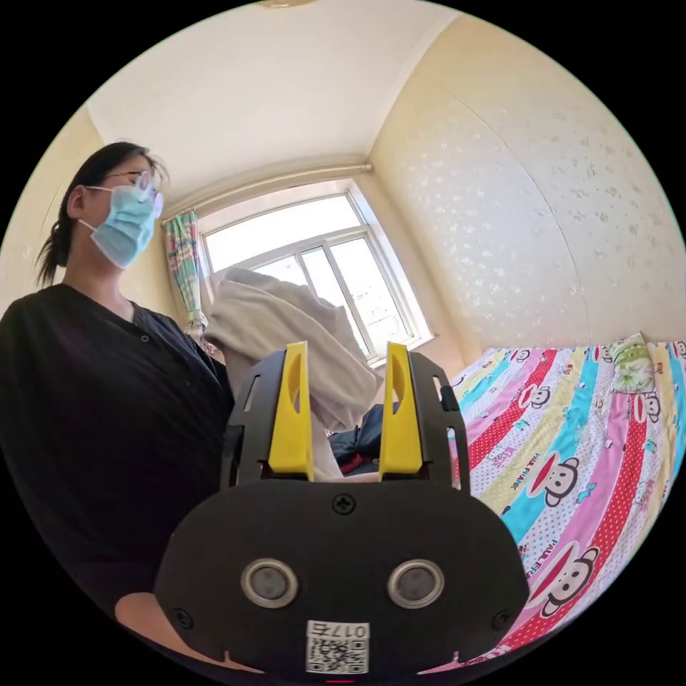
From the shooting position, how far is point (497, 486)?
0.422 metres

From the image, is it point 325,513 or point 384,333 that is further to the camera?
point 384,333

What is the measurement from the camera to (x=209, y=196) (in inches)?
50.02

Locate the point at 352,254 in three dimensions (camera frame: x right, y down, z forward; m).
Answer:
(0.112, -0.973, 1.911)

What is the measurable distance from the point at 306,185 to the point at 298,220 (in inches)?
15.86

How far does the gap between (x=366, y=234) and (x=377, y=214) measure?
0.791 ft

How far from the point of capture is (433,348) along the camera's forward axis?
69.00 inches

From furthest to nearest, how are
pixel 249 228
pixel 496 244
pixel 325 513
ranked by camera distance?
1. pixel 249 228
2. pixel 496 244
3. pixel 325 513

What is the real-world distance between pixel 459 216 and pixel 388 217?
0.799 metres

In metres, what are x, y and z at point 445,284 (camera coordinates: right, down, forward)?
(0.998, -0.625, 1.711)

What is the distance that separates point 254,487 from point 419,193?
2.169 m

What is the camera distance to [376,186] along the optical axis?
180.4 cm

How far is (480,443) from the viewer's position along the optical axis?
0.641m

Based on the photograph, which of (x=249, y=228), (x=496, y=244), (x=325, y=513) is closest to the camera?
(x=325, y=513)

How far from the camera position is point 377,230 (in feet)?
6.058

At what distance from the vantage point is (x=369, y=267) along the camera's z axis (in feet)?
6.366

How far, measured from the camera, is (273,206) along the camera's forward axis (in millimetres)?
1706

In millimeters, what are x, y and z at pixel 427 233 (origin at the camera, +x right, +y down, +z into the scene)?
(818, -1100, 1613)

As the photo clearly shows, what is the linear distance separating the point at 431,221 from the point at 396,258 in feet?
1.629

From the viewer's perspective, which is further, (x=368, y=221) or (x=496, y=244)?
(x=368, y=221)

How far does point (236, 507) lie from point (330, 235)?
212.5cm

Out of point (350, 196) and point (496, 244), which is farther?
point (350, 196)

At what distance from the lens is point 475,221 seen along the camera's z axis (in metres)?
1.131
